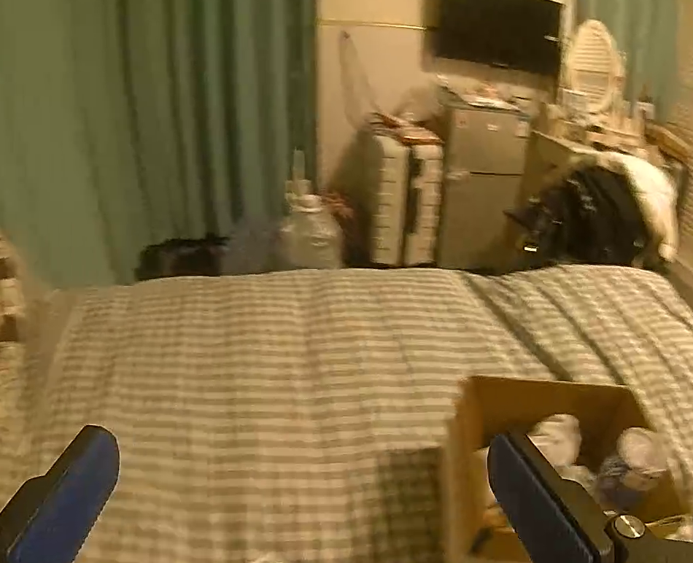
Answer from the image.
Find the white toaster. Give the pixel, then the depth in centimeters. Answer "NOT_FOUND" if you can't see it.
NOT_FOUND

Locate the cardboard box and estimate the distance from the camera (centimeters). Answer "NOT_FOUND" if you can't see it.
(466, 460), 35.8 cm

